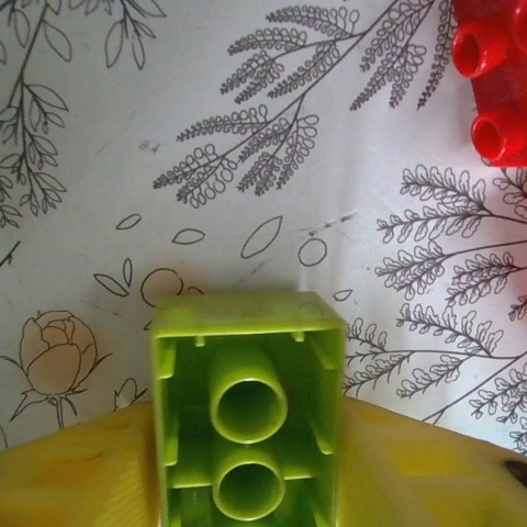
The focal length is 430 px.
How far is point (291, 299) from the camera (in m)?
0.087
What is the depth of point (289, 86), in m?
0.082
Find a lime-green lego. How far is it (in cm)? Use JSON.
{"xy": [249, 365], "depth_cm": 7.8}
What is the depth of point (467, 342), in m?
0.098
